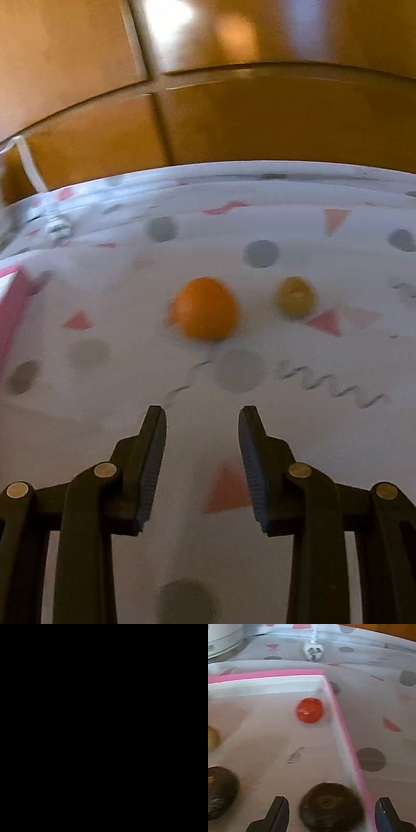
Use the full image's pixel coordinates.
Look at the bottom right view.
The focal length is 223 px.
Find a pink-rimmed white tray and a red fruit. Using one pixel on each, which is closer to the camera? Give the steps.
Pink-rimmed white tray: pixel (352, 760), depth ≈ 17.4 cm
Red fruit: pixel (309, 709), depth ≈ 22.1 cm
Comparison: 17.4 < 22.1
Closer: pink-rimmed white tray
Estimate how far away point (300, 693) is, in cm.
27.0
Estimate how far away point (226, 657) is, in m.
0.336
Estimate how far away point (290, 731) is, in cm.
22.4
